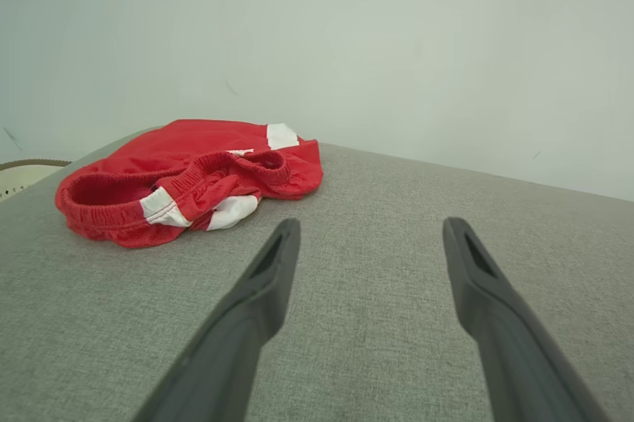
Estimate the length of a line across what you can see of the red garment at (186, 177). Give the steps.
True span: about 22.7 cm
Edges: (59, 209), (317, 145)
Span in pixels = sqrt((317 - 59)^2 + (209 - 145)^2) = 266 px
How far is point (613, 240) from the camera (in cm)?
35.6
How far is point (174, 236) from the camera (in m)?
0.26
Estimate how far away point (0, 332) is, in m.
0.19
